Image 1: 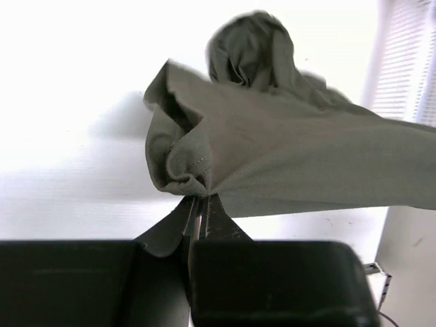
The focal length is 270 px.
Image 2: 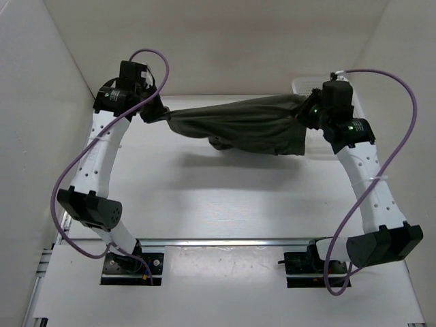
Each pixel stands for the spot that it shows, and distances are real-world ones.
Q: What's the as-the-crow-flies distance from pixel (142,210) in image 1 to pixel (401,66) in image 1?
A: The real-world distance between pixel (142,210) in image 1 and pixel (401,66) in image 1 is approximately 63.4 cm.
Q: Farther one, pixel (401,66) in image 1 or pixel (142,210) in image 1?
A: Between pixel (401,66) in image 1 and pixel (142,210) in image 1, the more distant from the lens is pixel (401,66) in image 1.
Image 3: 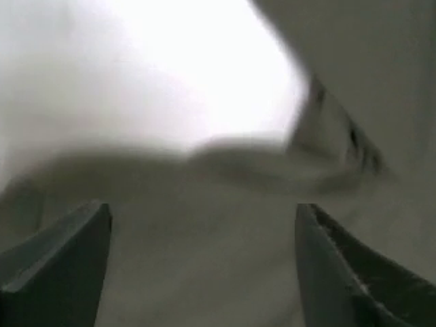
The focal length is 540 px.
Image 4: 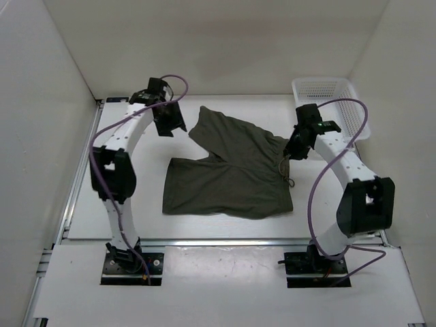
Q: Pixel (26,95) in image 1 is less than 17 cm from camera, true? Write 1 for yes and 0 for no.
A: 0
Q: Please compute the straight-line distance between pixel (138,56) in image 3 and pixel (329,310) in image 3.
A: In the real scene, pixel (138,56) in image 3 and pixel (329,310) in image 3 are separated by 19.0 cm, point to point.
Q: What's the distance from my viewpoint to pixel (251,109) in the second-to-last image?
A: Seen from the camera, pixel (251,109) in the second-to-last image lies at a depth of 29.7 cm.
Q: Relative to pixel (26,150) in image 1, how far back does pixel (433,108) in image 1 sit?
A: The offset in depth of pixel (433,108) in image 1 relative to pixel (26,150) in image 1 is 31.6 cm.
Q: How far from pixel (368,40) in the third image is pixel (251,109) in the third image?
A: The distance separating pixel (251,109) in the third image and pixel (368,40) in the third image is roughly 7.8 cm.
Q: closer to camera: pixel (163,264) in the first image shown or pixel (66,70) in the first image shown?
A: Between pixel (163,264) in the first image shown and pixel (66,70) in the first image shown, the one closer to the camera is pixel (163,264) in the first image shown.
